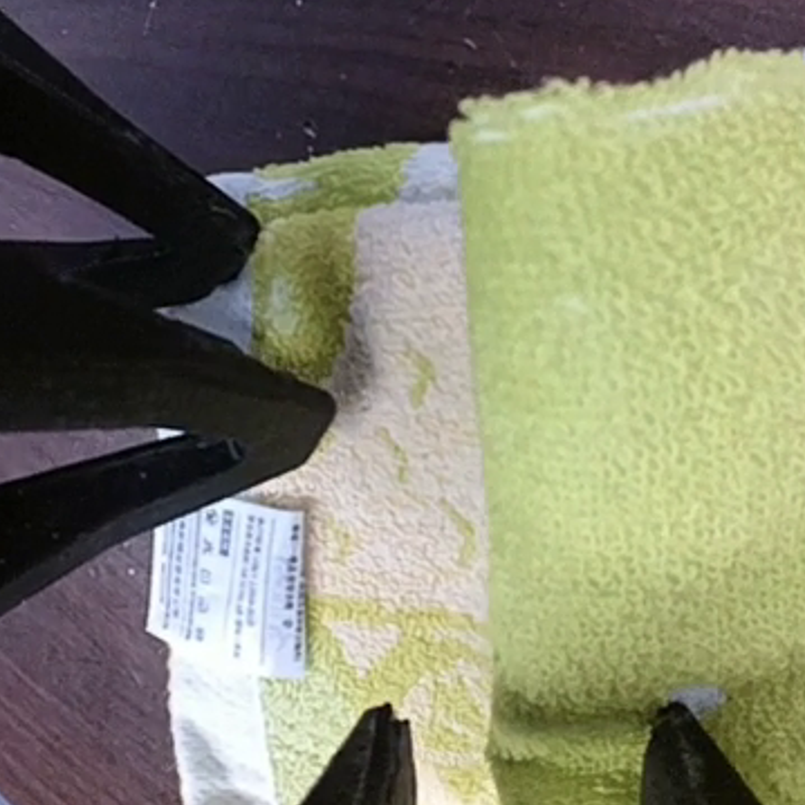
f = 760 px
Which way, right or left, should you tell someone standing in front of the camera and facing it to turn so the lime-green towel at <709, 449> is straight ahead? left
Looking at this photo's reflection in a mirror, which side of the picture is the lime-green towel at <709, 449> on, right or left? left
